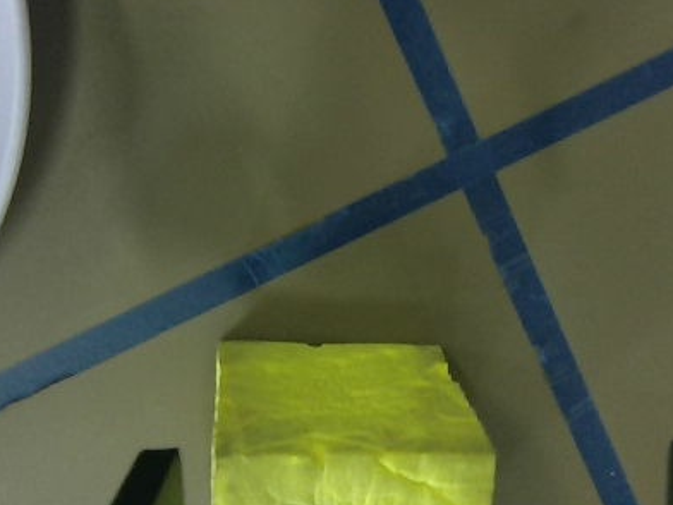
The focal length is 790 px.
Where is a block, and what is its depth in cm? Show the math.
Location: (354, 452)
Endpoints: (213, 465), (493, 469)
Span in pixels = sqrt((493 - 213)^2 + (469 - 465)^2) = 280 px
Real span: about 5.8 cm
Distance = focal length * real span / span in pixels = 790 * 5.8 / 280 = 16.4 cm
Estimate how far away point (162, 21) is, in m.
0.200
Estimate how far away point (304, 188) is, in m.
0.212
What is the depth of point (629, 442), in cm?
23.9
